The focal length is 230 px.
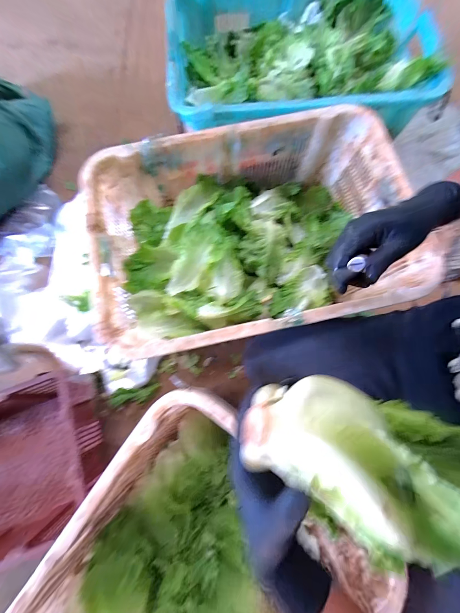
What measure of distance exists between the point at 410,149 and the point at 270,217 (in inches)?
35.50

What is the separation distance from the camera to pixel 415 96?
57.6cm

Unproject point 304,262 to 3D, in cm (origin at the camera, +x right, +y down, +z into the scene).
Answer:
(21.8, -13.0, 68.1)

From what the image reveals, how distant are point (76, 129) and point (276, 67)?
0.981m

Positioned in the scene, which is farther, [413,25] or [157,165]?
[413,25]

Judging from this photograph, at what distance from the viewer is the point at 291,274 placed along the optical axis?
0.676 metres

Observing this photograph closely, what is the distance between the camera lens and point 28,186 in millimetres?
937

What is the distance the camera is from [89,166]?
1.724 feet

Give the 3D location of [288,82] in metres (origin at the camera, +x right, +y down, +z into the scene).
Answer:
(0.164, -0.626, 0.647)

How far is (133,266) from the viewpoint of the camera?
604 mm

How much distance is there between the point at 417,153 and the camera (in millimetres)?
1031

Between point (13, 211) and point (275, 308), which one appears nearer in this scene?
point (275, 308)

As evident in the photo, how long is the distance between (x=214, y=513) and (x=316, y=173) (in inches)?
38.89

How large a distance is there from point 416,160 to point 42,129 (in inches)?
64.72

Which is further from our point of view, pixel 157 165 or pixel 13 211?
pixel 13 211

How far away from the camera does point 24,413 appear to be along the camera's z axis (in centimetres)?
67.7

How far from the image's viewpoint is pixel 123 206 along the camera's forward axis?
0.668m

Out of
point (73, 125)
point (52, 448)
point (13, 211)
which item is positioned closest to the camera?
point (52, 448)

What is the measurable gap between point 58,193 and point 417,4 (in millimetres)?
1399

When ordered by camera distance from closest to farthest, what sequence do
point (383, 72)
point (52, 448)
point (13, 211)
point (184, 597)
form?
1. point (184, 597)
2. point (52, 448)
3. point (383, 72)
4. point (13, 211)

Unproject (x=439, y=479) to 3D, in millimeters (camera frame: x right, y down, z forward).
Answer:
(121, 100, 134)

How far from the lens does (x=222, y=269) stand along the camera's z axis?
1.983 ft

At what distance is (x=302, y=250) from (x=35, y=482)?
3.236 ft
